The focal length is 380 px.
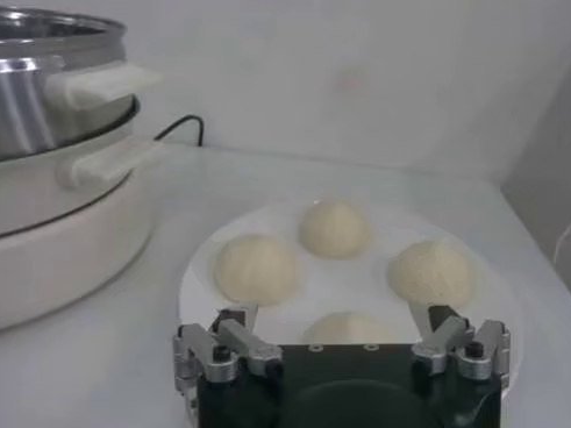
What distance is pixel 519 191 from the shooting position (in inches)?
25.89

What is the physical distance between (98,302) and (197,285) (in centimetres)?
9.4

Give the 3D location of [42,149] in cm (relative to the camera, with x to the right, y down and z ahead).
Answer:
(-17.1, -4.5, 28.5)

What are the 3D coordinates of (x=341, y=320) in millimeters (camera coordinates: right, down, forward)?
(45, 86, 304)

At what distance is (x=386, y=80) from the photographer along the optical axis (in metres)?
0.600

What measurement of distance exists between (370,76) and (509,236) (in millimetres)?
319

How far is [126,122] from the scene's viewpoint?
1.155ft

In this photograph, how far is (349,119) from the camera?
2.083 ft

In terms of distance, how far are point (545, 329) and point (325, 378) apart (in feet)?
1.050

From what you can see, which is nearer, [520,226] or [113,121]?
[113,121]

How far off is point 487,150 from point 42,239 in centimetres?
63.8

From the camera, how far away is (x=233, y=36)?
1.971ft

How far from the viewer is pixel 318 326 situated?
0.316 m

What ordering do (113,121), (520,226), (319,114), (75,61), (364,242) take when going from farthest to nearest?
(319,114)
(520,226)
(364,242)
(113,121)
(75,61)

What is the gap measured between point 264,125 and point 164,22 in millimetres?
217

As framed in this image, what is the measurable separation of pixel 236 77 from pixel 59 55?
36.8 cm

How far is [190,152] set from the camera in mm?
691

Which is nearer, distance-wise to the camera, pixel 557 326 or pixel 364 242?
pixel 557 326

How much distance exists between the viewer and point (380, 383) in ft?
0.447

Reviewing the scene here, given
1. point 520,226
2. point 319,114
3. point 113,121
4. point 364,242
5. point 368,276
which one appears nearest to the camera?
point 113,121

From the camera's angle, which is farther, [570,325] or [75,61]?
[570,325]

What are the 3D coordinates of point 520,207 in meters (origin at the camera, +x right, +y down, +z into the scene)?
(0.435, -0.012, 0.672)

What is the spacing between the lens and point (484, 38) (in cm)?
55.5
